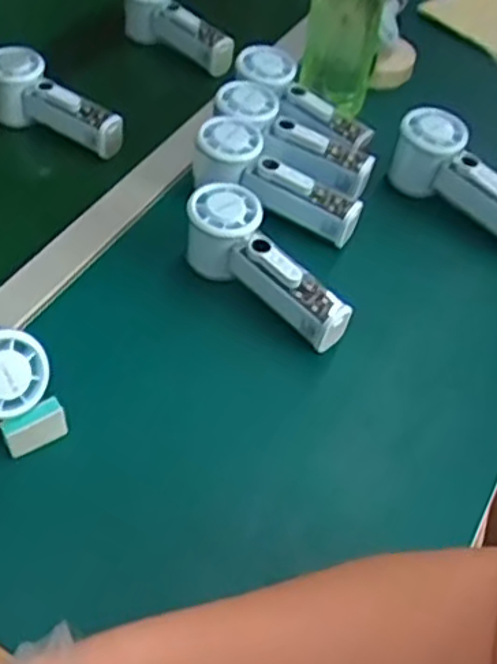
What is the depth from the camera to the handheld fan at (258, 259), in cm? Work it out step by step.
Opposite edges: (192, 192), (328, 350)
True span across the view ~ 16.2 cm
Span in the image = sqrt((328 - 192)**2 + (350 - 192)**2) = 208 px
Focal length ~ 770 px
Distance = focal length * true span / span in the image = 770 * 16.2 / 208 = 60.0 cm
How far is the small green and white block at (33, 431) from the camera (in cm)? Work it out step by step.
Opposite edges: (3, 442), (65, 411)
True span across the view ~ 4.5 cm
Span in the image = sqrt((65 - 3)**2 + (442 - 411)**2) = 69 px
Distance = focal length * true span / span in the image = 770 * 4.5 / 69 = 50.2 cm
